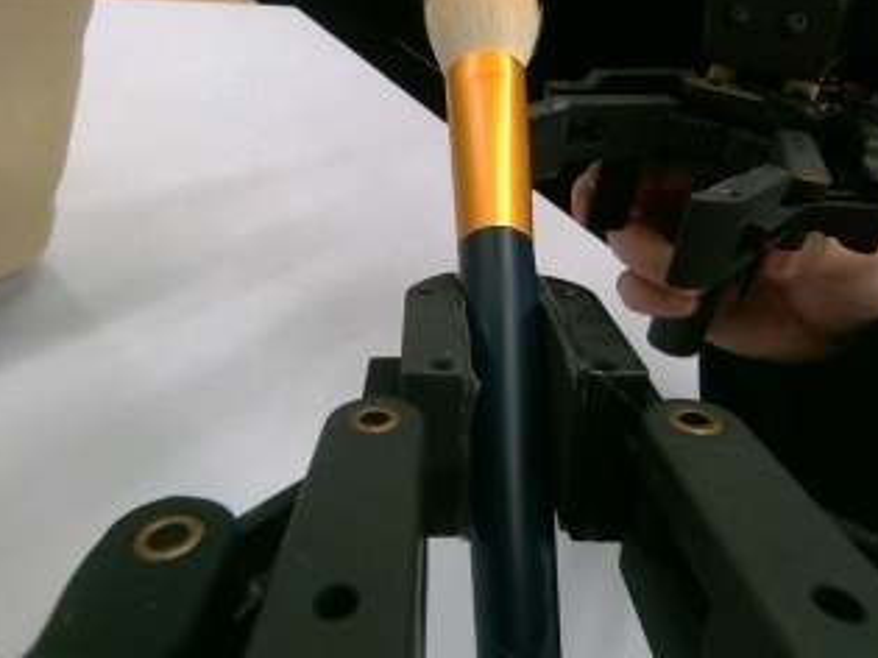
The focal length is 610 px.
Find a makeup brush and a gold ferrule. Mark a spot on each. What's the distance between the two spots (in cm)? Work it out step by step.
Makeup brush: at (480, 20), depth ~ 11.1 cm
Gold ferrule: at (486, 76), depth ~ 10.9 cm
Difference across the image ~ 1.1 cm
Depth difference = 11.1 - 10.9 = 0.2 cm
Straight-line distance = sqrt(difference across the image**2 + depth difference**2) = sqrt(1.1**2 + 0.2**2) = 1.1 cm
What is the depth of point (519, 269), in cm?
10.0
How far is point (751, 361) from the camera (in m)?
0.295
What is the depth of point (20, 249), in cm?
20.9
